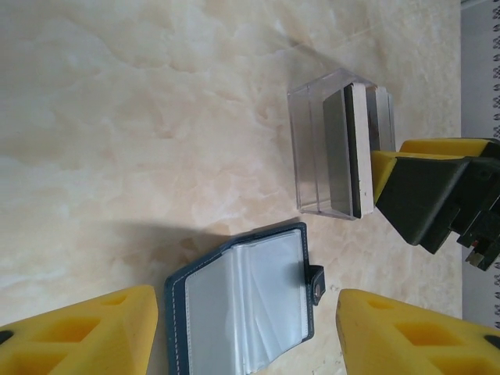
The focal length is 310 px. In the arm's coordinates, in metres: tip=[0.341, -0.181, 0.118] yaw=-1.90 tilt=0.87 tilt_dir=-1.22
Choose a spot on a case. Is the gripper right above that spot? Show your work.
Case: pixel (238, 305)
Spot straight below the gripper: (120, 258)
Gap right in the picture ~ 0.079 m
Gap up in the picture ~ -0.040 m
Picture right, in the arm's axes = (cos(yaw), sin(yaw)) = (cos(-1.90), sin(-1.90)) = (-0.323, -0.946)
Picture up, in the arm's axes = (-sin(yaw), cos(yaw)) = (0.946, -0.323)
Move = gap right * picture right + gap up * picture up = 0.079 * (-0.323, -0.946) + (-0.040) * (0.946, -0.323) = (-0.063, -0.062) m
Goal = tip + move = (0.341, -0.181) + (-0.063, -0.062) = (0.278, -0.243) m
Length of the move = sqrt((-0.063)**2 + (-0.062)**2) = 0.088 m
Lined up (within 0.02 m)? 0.088 >= 0.02, so no
